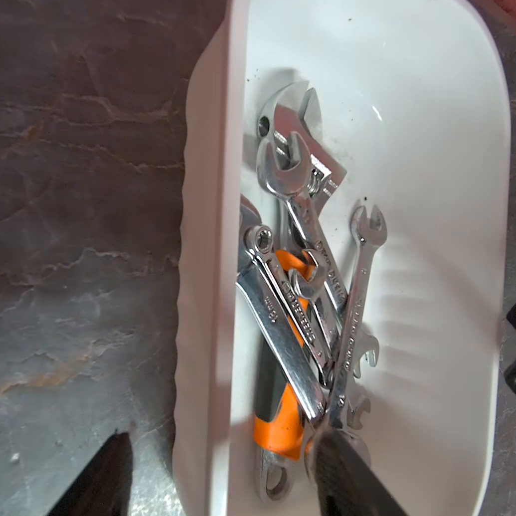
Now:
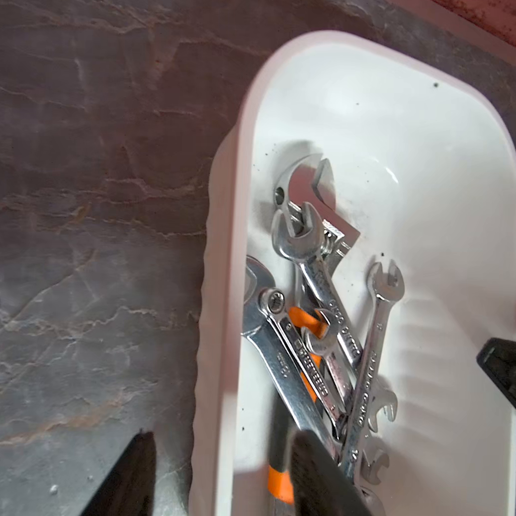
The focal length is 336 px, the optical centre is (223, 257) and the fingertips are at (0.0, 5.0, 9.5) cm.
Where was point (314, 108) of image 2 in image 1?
[304, 25]
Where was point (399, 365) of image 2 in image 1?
[381, 311]
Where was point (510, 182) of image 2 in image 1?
[499, 117]
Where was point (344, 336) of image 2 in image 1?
[330, 281]
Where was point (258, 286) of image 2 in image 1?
[243, 225]
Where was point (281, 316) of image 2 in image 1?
[269, 256]
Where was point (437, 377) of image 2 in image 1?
[419, 320]
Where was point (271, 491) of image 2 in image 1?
[258, 442]
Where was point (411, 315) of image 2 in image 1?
[393, 261]
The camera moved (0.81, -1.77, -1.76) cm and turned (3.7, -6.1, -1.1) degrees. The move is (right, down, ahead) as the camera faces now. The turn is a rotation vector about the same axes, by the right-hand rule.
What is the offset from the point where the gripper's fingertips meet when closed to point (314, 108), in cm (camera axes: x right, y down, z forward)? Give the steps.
In image 1: (304, 25)
Lens distortion: small
Without the rotation = (304, 25) rotated by (-3.7, 6.1, 1.1) degrees = (343, 51)
Disparity in y = 51 − 108 = -57 px
Pixels from centre = 51 − 257 = -206 px
Depth = (focal length × move down − pixels from centre × move ahead) / disparity = (336 × (-1.77) − (-206) × (-1.76)) / (-57) = (-594.72 − 362.56) / (-57) = -957.28 / (-57) = 16.8 cm
Right of the camera ≈ 4.6 cm
Down from the camera ≈ -7.0 cm
From the fingertips = (right, down, depth) − fingertips = (4.6, -7.0, 16.8) − (0.0, 5.0, 9.5) = (4.6, -12.0, 7.3) cm
If I closed now, would that point be between the fingertips? no
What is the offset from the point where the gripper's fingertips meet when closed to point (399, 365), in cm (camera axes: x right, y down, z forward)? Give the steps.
In image 1: (381, 311)
Lens distortion: small
Without the rotation = (381, 311) rotated by (-3.7, 6.1, 1.1) degrees = (428, 341)
Disparity in x = 428 − 399 = 29 px
Pixels from centre = 428 − 223 = 205 px
Depth = (focal length × move right − pixels from centre × move ahead) / disparity = (336 × 0.81 − 205 × (-1.76)) / 29 = (272.16 − (-360.8)) / 29 = 632.96 / 29 = 21.8 cm
Right of the camera ≈ 11.4 cm
Down from the camera ≈ 6.6 cm
From the fingertips = (right, down, depth) − fingertips = (11.4, 6.6, 21.8) − (0.0, 5.0, 9.5) = (11.4, 1.6, 12.3) cm
If I closed now, would that point be between the fingertips? no
